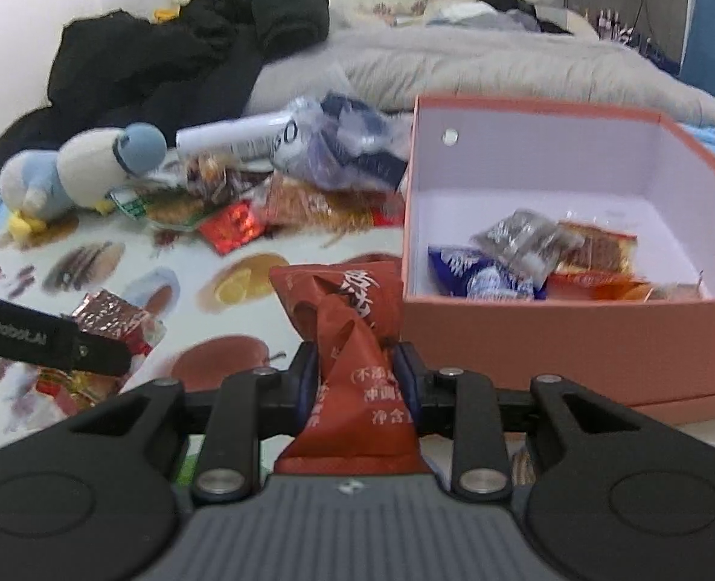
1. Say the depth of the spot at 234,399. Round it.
About 8 cm.
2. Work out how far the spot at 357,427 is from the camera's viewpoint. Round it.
Its depth is about 10 cm.
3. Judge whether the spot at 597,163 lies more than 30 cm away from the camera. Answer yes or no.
yes
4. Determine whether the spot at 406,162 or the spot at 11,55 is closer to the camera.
Should be the spot at 406,162.
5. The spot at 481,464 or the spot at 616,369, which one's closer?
The closer one is the spot at 481,464.
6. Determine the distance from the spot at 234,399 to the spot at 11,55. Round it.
193 cm or so.
